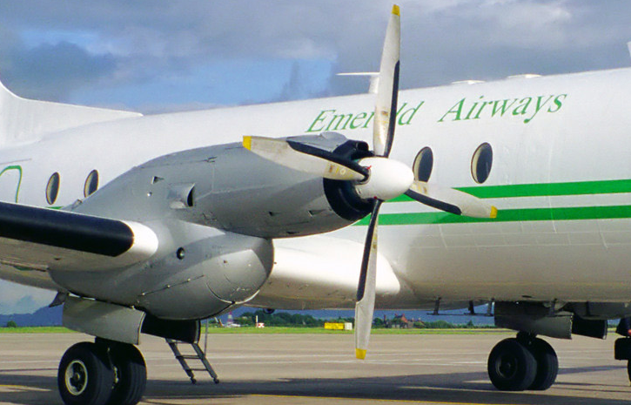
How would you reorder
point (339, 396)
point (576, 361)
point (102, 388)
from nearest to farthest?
point (102, 388), point (339, 396), point (576, 361)

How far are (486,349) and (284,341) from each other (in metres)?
13.5

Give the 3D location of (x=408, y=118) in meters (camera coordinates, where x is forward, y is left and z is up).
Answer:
(15.73, -1.22, 1.09)

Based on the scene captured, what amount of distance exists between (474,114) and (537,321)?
11.9 ft

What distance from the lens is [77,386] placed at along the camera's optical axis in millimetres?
14052

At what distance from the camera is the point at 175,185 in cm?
1356

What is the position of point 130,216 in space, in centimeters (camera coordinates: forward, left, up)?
(1373, 212, -16)

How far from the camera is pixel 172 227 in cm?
1336

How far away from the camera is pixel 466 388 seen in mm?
18399

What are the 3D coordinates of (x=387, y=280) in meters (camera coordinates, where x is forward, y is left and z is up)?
(15.20, -0.92, -1.00)

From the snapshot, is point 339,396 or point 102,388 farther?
point 339,396

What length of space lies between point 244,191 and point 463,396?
17.8ft

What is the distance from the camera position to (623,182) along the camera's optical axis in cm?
1323

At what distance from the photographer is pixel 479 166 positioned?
572 inches

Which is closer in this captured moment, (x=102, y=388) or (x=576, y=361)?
(x=102, y=388)

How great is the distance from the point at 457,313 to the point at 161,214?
16.5 feet

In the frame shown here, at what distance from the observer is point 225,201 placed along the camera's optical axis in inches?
516

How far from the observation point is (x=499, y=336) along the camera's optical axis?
69.3 metres

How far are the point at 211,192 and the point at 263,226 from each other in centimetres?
72

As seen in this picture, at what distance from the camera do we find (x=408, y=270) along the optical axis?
15.2 m

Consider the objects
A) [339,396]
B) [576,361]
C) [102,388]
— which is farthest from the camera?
[576,361]

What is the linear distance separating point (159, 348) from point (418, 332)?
34611 millimetres
